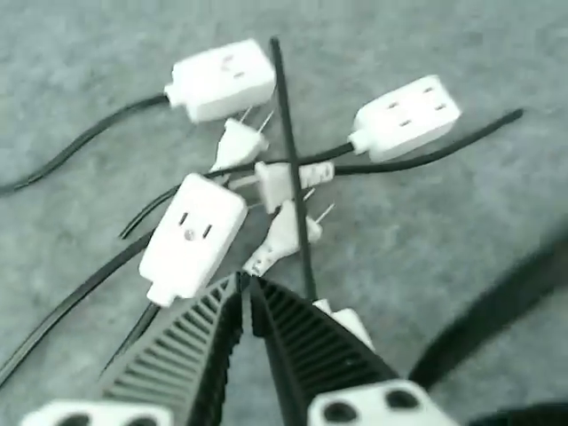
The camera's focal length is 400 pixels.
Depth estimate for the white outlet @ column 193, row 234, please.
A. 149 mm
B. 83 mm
A.
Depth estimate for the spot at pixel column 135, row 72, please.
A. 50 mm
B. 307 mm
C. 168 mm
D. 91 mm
C.
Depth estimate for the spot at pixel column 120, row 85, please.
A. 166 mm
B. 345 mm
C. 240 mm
A.
